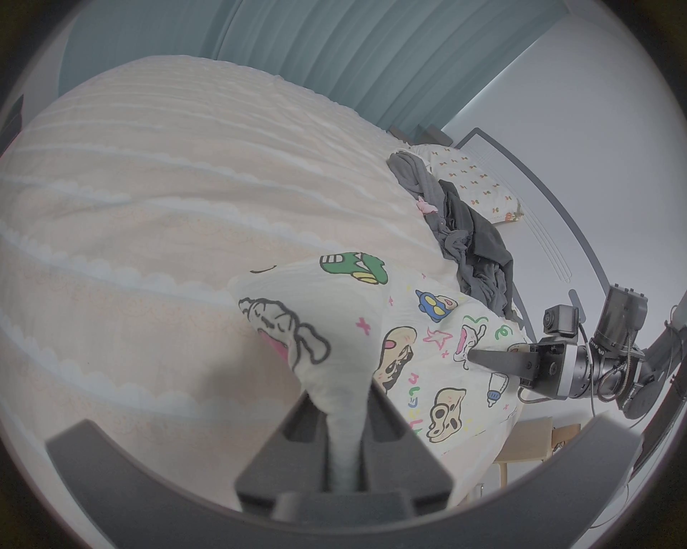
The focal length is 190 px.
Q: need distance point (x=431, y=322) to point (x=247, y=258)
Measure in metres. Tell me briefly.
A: 0.162 m or so.
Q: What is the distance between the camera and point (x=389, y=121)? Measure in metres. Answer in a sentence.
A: I'd say 1.201 m.
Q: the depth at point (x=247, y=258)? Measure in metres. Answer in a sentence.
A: It's roughly 0.143 m from the lens.
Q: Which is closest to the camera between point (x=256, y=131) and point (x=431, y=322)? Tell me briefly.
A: Point (x=431, y=322), it seems.
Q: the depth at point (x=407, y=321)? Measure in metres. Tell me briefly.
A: About 0.139 m.
